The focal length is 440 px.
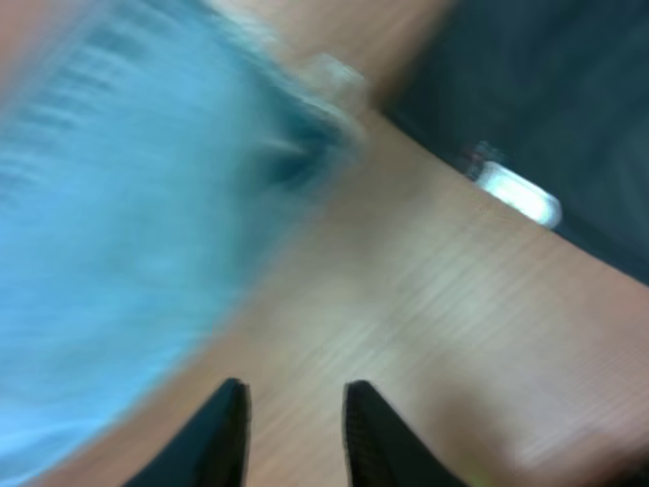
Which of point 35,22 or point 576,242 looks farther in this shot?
point 576,242

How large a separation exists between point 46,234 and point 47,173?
0.100ft

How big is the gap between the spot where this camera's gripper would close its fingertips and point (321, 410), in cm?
17.5

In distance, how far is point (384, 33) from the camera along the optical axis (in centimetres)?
18.9

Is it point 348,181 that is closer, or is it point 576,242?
point 348,181

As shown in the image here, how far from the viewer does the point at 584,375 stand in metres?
0.266

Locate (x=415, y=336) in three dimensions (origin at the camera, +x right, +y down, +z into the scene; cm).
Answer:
(5.0, 5.1, 24.5)

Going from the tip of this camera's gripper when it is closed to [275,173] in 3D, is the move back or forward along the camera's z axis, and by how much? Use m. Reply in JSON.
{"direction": "forward", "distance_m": 0.111}

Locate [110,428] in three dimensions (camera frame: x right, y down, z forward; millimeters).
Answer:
(-126, 108, 248)

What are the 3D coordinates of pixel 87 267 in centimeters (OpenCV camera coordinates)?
(-11.9, 1.2, 21.2)

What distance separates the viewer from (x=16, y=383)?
23.1 centimetres

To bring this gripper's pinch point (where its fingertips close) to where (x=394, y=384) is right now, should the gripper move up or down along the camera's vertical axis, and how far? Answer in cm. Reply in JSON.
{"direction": "down", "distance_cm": 4.7}

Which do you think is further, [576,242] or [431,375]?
[431,375]

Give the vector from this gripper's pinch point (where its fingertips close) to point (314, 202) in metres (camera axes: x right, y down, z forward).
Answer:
(0.001, -0.054, 0.118)

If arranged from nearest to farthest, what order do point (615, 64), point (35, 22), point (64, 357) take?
point (35, 22)
point (615, 64)
point (64, 357)

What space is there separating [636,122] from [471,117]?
76 mm

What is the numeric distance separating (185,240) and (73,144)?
6.7 cm

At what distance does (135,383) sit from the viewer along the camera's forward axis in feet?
0.783

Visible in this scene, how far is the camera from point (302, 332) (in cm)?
23.7

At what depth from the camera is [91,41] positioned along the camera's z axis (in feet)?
0.583

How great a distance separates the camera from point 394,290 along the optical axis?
234mm

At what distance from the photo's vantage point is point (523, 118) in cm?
20.5

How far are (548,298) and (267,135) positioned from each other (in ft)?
0.567

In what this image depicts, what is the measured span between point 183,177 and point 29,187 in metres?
0.073

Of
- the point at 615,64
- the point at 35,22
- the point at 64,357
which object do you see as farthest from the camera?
the point at 64,357

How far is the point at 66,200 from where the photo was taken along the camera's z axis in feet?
0.654

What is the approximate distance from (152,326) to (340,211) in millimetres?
116
